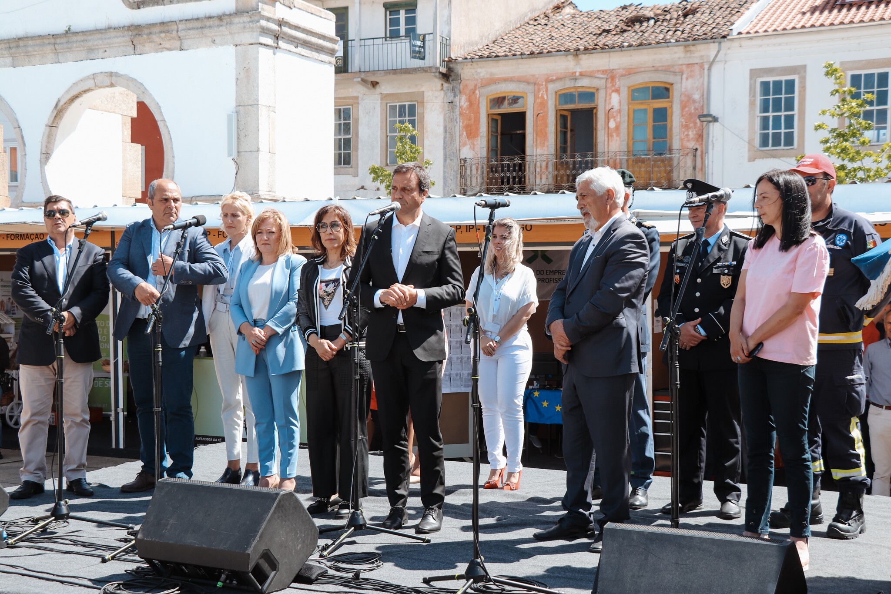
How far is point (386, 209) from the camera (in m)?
4.523
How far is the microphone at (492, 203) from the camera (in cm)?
430.9
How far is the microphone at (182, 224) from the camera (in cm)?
509.4
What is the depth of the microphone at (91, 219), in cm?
519.9
